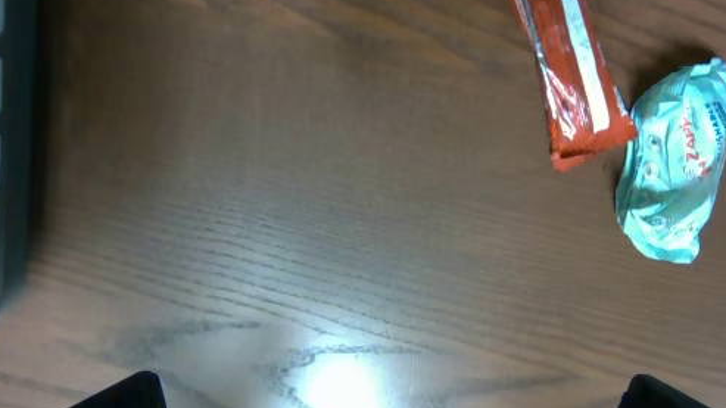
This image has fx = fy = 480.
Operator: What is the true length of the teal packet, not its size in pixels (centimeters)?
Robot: about 11.6 cm
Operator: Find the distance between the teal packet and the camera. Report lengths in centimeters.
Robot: about 28.3 cm
